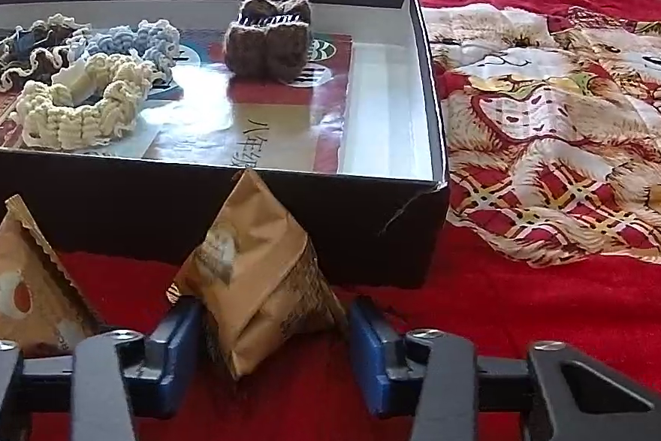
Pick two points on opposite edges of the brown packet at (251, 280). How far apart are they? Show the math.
Physical span ≈ 3.0 cm
Edges: (209, 312), (309, 238)
Span in the image = √((309 - 209)² + (312 - 238)²) = 124 px
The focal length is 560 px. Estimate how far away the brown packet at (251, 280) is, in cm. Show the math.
Distance from the camera = focal length · physical span / span in the image = 560 · 3.0 / 124 = 13.5 cm
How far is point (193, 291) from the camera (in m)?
0.135
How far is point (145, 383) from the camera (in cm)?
9.0
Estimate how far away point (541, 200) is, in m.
0.209
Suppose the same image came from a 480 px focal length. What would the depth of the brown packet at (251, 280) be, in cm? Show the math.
Distance from the camera = focal length · physical span / span in the image = 480 · 3.0 / 124 = 11.6 cm
